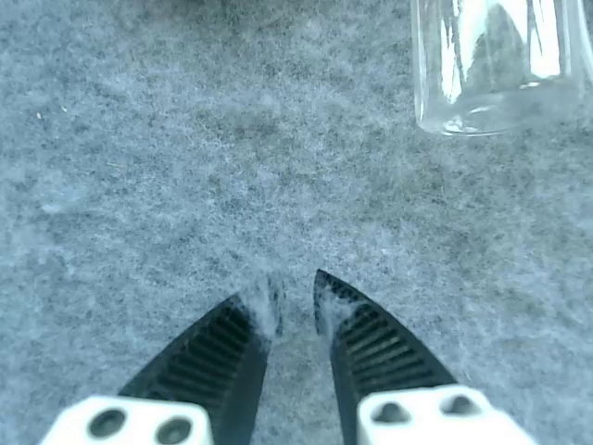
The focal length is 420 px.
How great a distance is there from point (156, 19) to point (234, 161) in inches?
2.13

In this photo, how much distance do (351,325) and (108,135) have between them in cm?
9.8

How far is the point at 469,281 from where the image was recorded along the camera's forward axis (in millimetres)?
133

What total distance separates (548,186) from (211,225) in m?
0.108

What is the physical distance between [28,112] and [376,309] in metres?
0.127

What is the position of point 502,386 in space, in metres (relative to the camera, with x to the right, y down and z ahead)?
(0.064, 0.051, 0.131)

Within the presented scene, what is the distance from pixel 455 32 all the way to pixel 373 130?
41 mm

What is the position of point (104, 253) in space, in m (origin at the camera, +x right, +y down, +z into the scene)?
(-0.062, 0.010, 0.135)

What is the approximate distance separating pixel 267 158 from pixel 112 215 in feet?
0.175

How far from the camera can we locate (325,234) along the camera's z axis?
0.441 feet

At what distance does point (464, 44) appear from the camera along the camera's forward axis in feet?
0.447

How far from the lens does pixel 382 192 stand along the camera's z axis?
135 mm

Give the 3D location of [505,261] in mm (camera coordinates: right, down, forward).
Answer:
(66, 13, 133)

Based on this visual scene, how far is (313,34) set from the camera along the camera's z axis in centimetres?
13.7

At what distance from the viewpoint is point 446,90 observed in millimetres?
136

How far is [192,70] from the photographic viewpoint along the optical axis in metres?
0.138

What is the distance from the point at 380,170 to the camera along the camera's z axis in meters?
0.135

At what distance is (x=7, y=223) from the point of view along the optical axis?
13.6 cm
